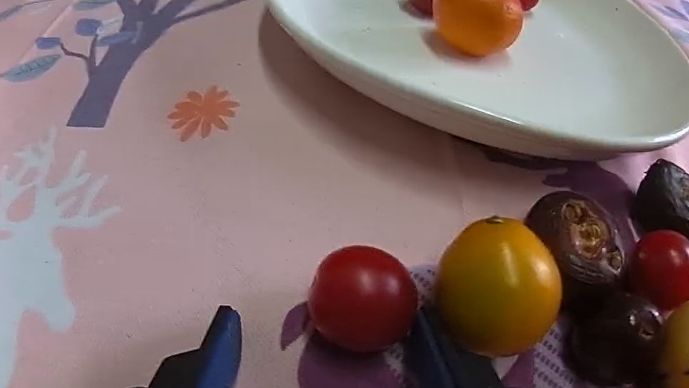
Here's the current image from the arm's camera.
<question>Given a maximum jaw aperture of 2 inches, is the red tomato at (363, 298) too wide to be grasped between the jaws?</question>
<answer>No.</answer>
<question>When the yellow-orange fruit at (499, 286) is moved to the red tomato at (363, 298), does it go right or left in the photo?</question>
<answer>Left.</answer>
